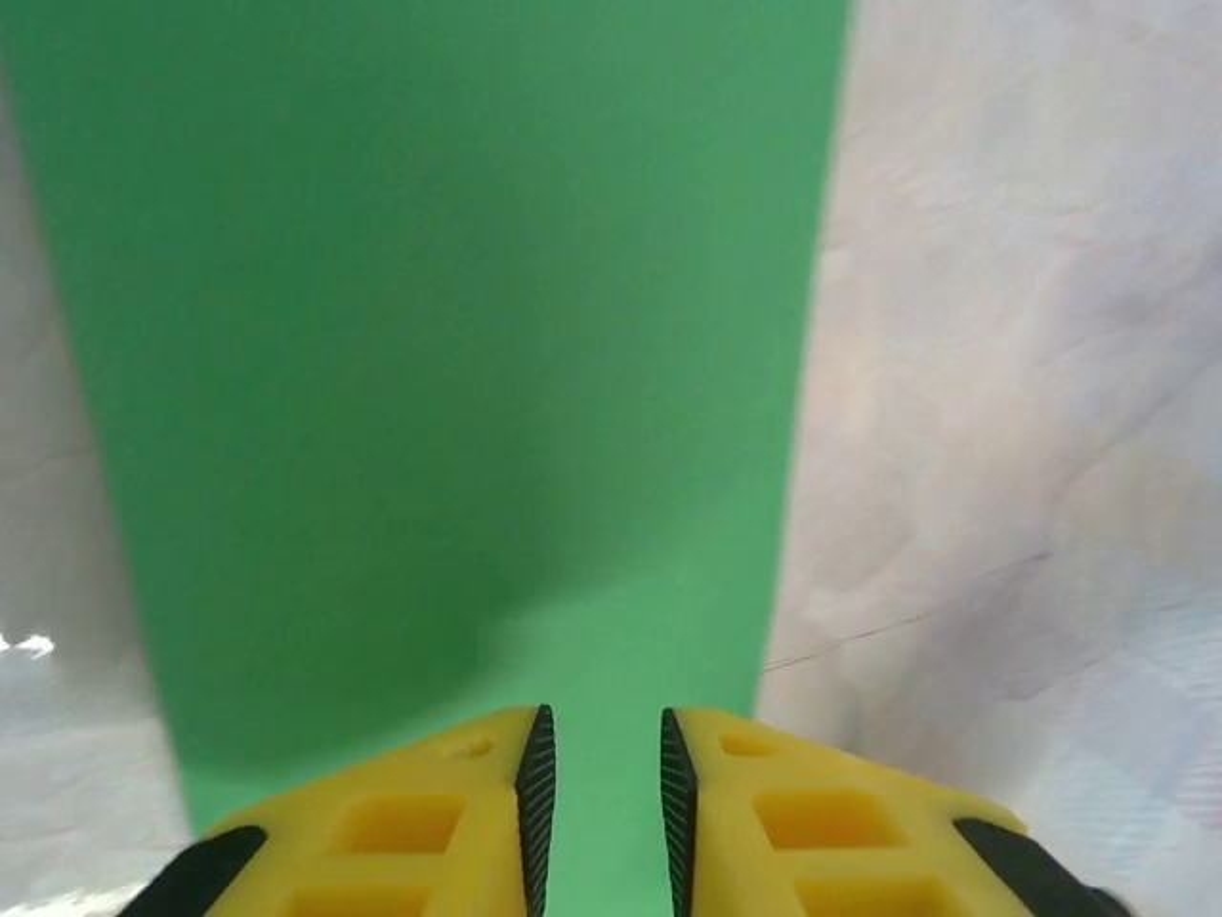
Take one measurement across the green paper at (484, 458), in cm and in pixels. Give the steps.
True size: about 9.8 cm
Endpoints: (105, 458), (787, 458)
Apparent size = 787 - 105 = 682 px
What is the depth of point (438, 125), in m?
0.083
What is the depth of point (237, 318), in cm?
8.0
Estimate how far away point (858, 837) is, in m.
0.068
